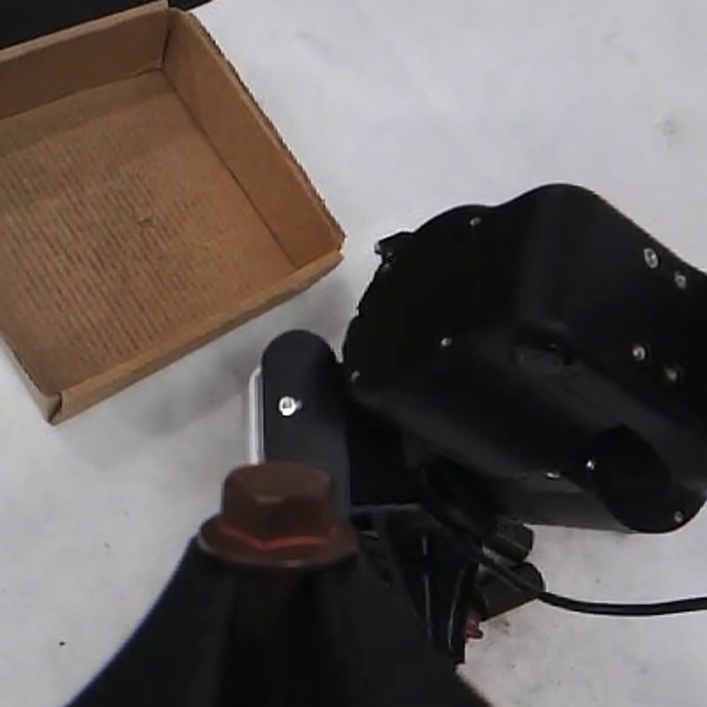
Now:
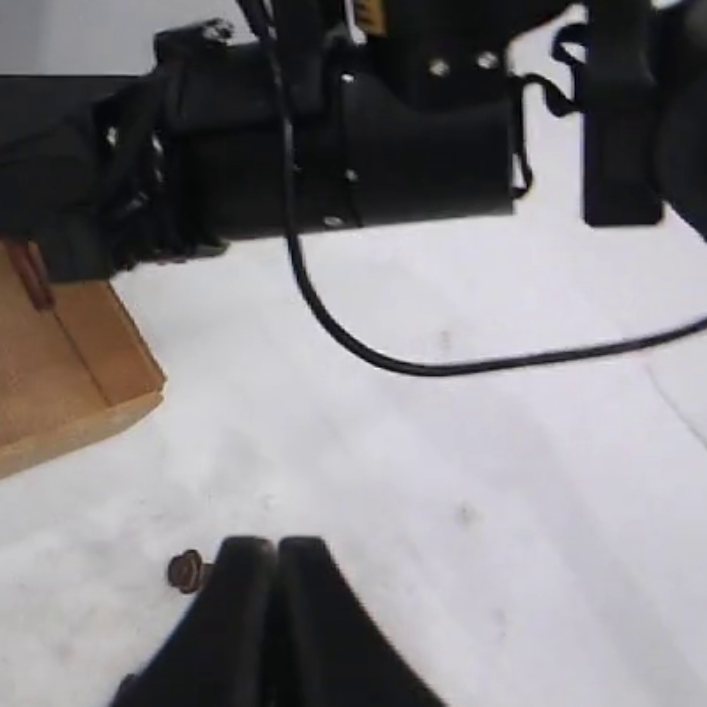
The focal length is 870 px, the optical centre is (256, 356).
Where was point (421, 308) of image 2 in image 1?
[643, 97]
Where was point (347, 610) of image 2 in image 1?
on the gripper
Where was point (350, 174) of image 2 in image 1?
moved
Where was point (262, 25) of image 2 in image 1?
moved
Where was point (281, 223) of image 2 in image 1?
moved
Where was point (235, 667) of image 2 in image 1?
on the gripper
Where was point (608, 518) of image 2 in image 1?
out of view
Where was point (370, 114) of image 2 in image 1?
moved
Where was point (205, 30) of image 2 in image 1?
moved
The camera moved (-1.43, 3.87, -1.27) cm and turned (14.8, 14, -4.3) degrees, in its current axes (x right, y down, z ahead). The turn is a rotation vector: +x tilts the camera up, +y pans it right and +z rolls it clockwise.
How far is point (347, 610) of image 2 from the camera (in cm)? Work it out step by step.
Same point in image 1: it moves with the camera, so can't triangulate
Depth ≈ 9.4 cm
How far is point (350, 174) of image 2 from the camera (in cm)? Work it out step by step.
Same point in image 1: it moved, so can't triangulate
Depth ≈ 26.0 cm
